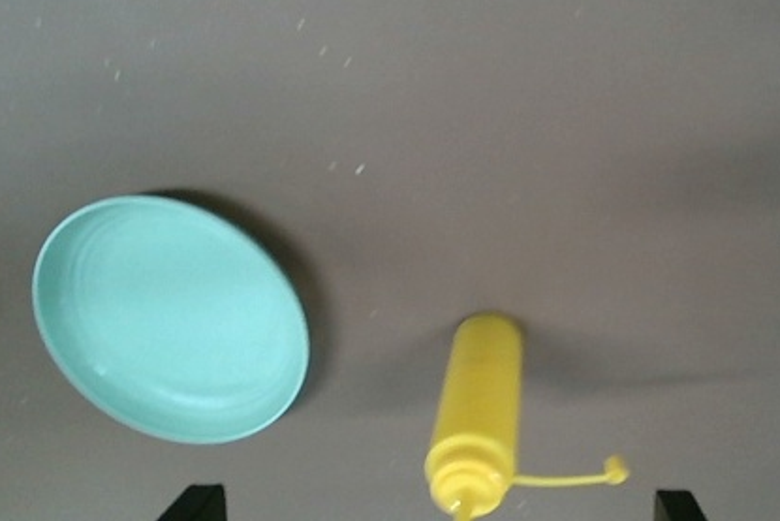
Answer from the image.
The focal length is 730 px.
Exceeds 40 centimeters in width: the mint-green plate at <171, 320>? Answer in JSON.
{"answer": false}

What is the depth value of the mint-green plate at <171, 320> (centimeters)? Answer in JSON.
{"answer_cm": 53.0}

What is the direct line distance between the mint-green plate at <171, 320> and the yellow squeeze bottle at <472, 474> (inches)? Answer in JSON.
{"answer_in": 11.0}

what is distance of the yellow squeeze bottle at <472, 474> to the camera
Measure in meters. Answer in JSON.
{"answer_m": 0.376}

